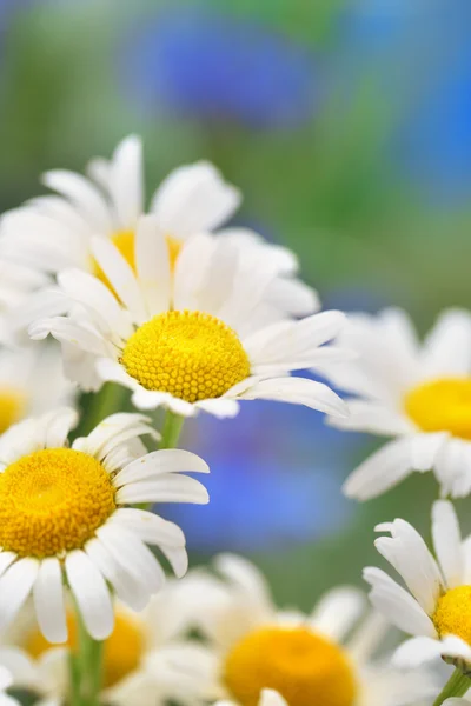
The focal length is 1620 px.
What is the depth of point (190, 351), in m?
0.21
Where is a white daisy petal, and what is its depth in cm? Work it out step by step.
Position in the image: (297, 394)
Opposite edges: (246, 390), (344, 403)
Apparent size = √((344 - 246)² + (403 - 390)²) = 99 px
Real size ≈ 1.2 cm
Distance from the camera = focal length · real size / apparent size = 1620 · 1.2 / 99 = 19.6 cm
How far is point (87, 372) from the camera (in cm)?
21.5
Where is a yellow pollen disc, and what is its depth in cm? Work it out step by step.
Position in the image: (186, 355)
Opposite edges: (124, 350), (249, 363)
Apparent size = √((249 - 124)² + (363 - 350)²) = 126 px
Real size ≈ 1.6 cm
Distance from the camera = focal length · real size / apparent size = 1620 · 1.6 / 126 = 20.6 cm
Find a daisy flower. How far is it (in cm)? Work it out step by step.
Position in the image: (190, 331)
Opposite edges: (62, 293), (340, 357)
Apparent size = √((340 - 62)² + (357 - 293)²) = 285 px
Real size ≈ 3.8 cm
Distance from the camera = focal length · real size / apparent size = 1620 · 3.8 / 285 = 21.6 cm
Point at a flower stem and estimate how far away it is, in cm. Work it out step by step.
Position in the image: (167, 440)
Opposite edges: (143, 508), (177, 414)
Apparent size = √((177 - 143)² + (508 - 414)²) = 100 px
Real size ≈ 1.3 cm
Distance from the camera = focal length · real size / apparent size = 1620 · 1.3 / 100 = 21.1 cm
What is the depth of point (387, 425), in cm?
23.4
